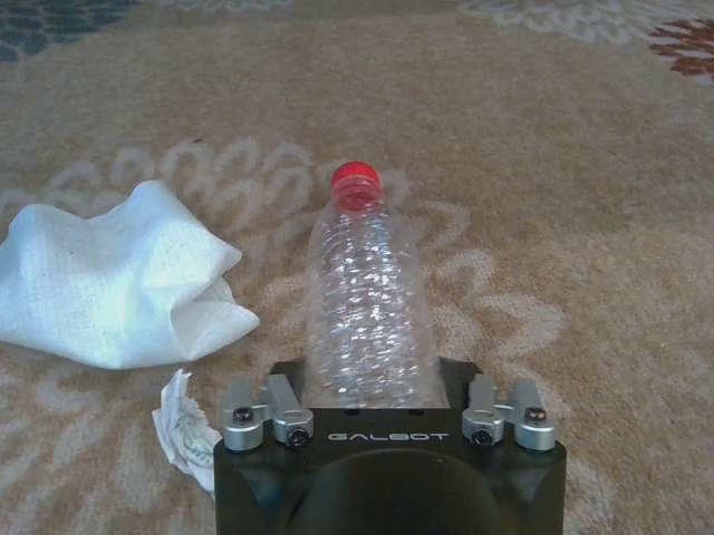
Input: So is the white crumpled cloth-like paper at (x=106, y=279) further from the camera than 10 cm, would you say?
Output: yes
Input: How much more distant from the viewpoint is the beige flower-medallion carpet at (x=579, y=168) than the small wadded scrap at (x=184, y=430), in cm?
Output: 15.3
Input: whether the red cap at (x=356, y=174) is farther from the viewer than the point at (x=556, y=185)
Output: no
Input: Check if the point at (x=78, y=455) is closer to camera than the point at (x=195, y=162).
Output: yes
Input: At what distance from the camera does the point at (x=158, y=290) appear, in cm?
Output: 24.0
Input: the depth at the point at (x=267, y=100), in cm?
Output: 42.0
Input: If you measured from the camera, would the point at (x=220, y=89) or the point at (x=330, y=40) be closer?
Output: point at (x=220, y=89)
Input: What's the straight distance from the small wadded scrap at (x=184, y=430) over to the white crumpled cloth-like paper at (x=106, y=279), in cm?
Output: 10.8
